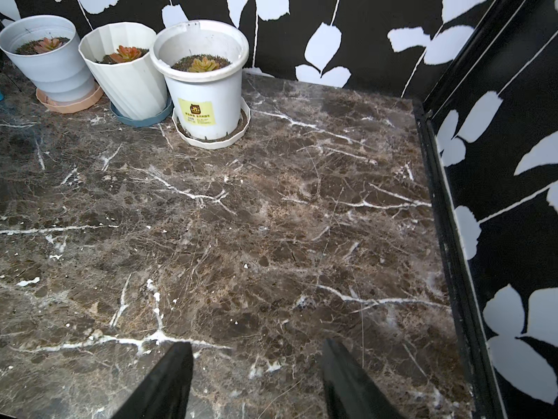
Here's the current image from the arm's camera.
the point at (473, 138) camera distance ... 53.2 centimetres
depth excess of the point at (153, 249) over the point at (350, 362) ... 28.2 centimetres
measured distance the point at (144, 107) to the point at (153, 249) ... 28.1 centimetres
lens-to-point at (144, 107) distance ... 45.5 centimetres
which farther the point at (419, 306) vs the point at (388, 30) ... the point at (388, 30)
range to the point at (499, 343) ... 40.1 centimetres
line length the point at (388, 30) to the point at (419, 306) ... 53.2 centimetres
